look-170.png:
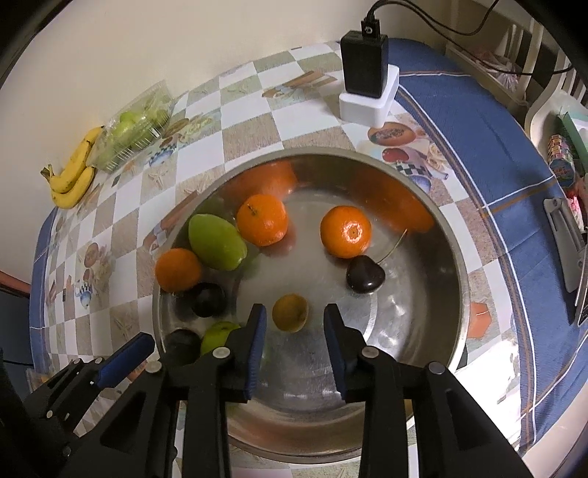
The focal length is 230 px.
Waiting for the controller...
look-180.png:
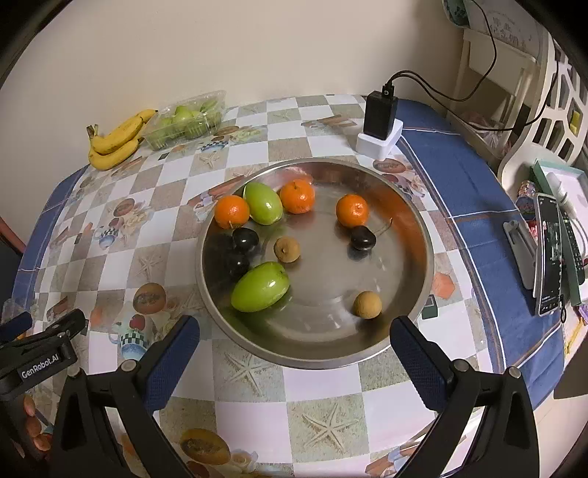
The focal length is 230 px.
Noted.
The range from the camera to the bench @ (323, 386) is 0.171 m.
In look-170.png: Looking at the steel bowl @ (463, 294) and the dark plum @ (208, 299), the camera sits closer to the steel bowl.
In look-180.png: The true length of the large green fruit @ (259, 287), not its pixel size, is 0.057 m.
